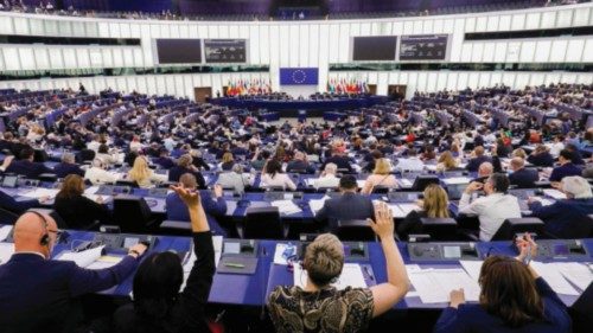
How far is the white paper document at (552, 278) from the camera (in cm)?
302.1
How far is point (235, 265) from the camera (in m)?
3.24
